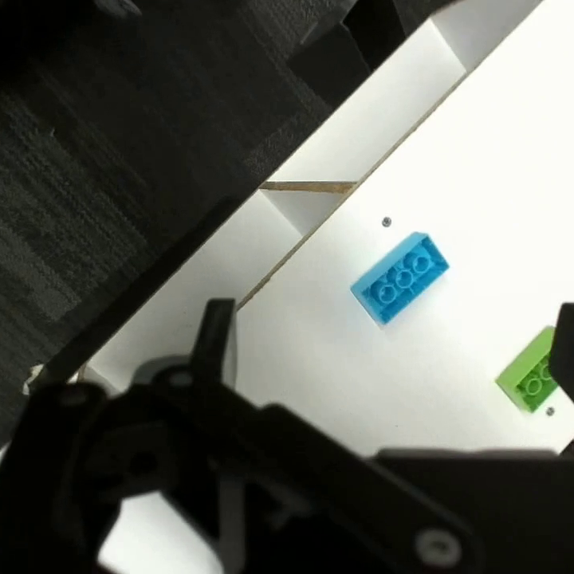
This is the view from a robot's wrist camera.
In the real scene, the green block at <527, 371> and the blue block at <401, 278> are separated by 5 inches, point to point.
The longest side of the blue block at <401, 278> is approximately 3 inches.
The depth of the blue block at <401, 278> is 17 inches.
